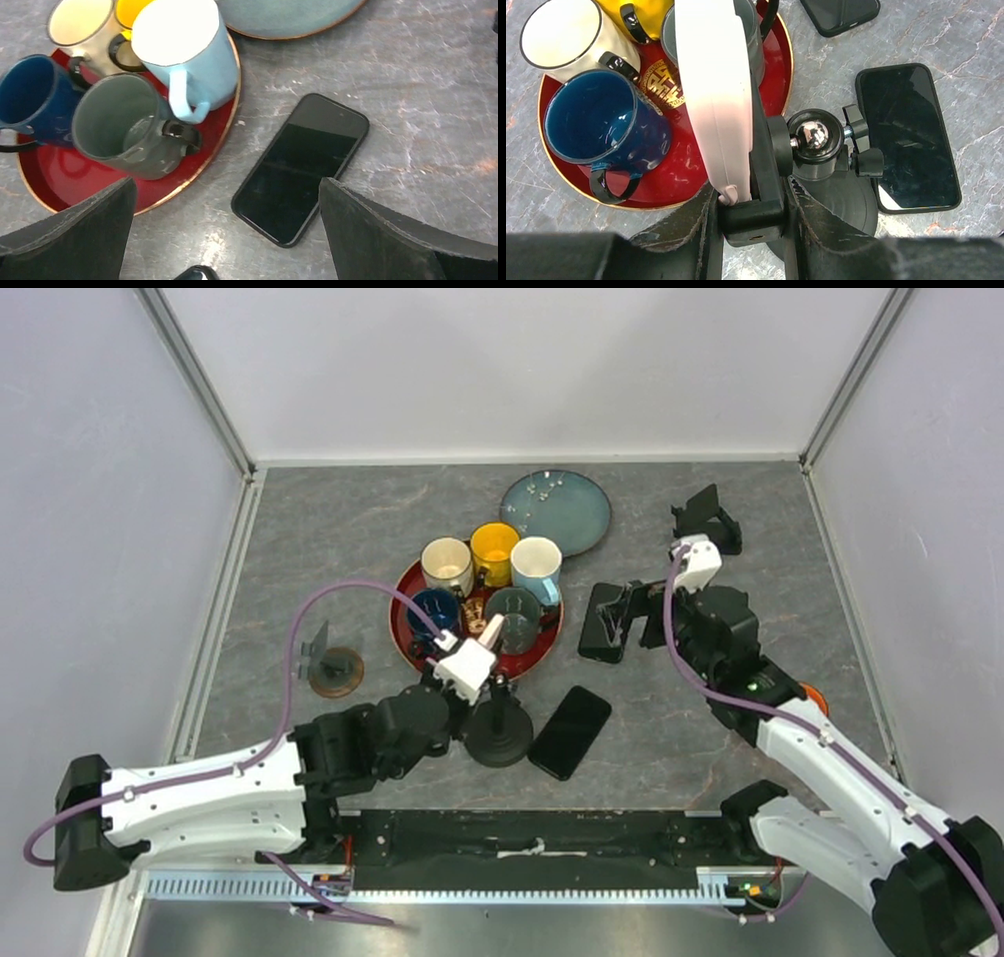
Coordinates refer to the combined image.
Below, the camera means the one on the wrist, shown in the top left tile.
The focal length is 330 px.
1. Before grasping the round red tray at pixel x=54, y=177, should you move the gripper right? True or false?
False
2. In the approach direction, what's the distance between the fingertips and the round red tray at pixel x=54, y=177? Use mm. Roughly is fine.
145 mm
